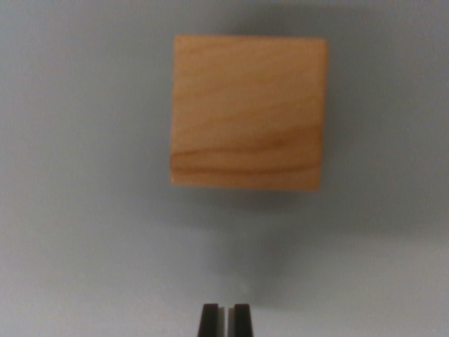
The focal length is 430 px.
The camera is 167mm above the work surface.
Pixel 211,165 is 44mm above the work surface.
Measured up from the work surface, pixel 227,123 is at 44mm.
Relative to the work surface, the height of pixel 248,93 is 44mm.
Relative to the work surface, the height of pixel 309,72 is 44mm.
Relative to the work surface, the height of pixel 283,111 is 44mm.
